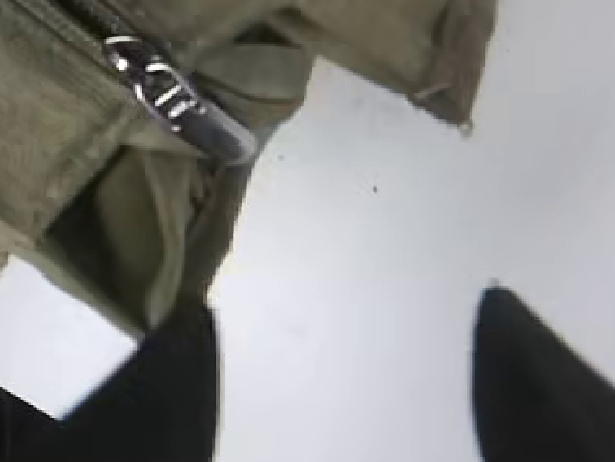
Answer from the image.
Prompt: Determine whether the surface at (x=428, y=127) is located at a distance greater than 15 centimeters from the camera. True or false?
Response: true

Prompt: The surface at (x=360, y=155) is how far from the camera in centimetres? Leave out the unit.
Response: 32.7

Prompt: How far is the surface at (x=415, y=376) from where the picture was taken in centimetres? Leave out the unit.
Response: 35.1

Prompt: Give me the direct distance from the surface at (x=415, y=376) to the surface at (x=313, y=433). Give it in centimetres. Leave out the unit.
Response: 5.3

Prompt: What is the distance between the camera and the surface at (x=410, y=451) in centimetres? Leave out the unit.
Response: 36.0

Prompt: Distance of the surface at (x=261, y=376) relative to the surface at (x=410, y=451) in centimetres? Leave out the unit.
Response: 7.5

